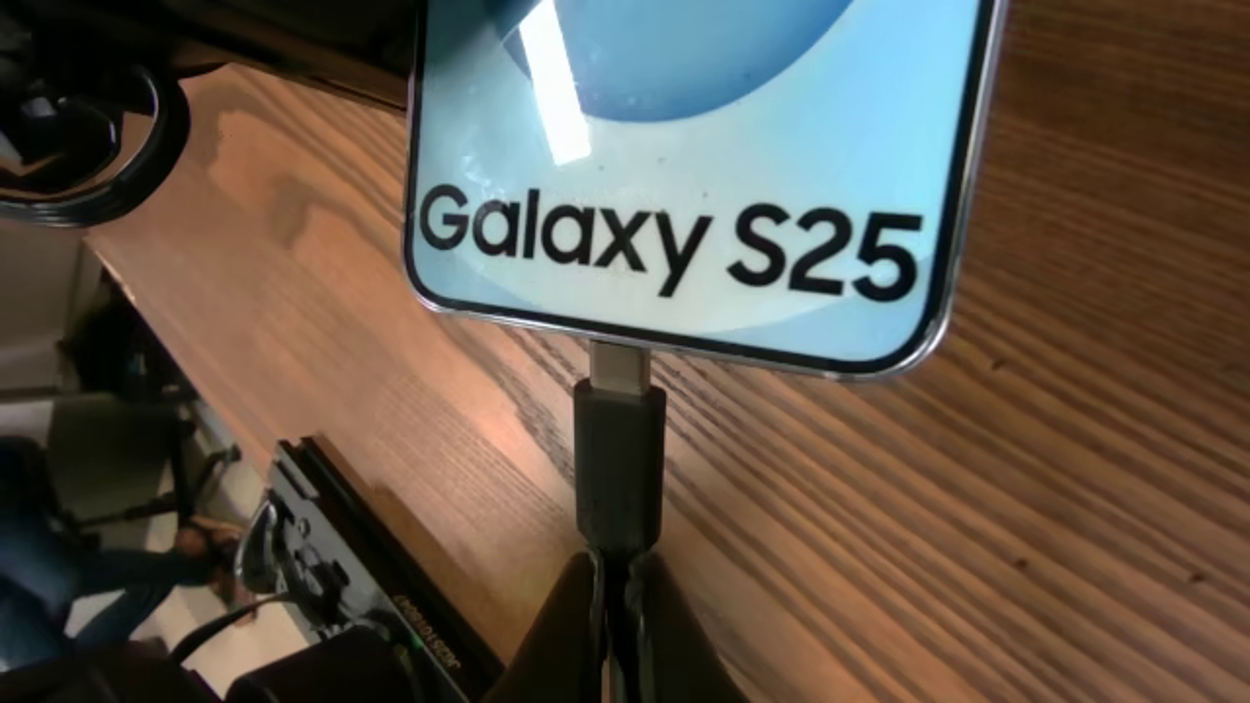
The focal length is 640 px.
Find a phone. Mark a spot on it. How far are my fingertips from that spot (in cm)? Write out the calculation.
Where the fingertips would meet: pixel (617, 582), depth ~ 9.5 cm
Phone: pixel (692, 159), depth ~ 7.1 cm
Forward = object depth - fingertip depth = 7.1 - 9.5 = -2.4 cm
Right of the fingertips ~ 0.8 cm
Down from the fingertips ~ -5.6 cm
Total distance = sqrt(forward**2 + right**2 + down**2) = sqrt((-2.4)**2 + 0.8**2 + (-5.6)**2) = 6.1 cm
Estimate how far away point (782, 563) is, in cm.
20.2
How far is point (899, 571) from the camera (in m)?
0.182
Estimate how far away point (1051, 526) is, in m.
0.161
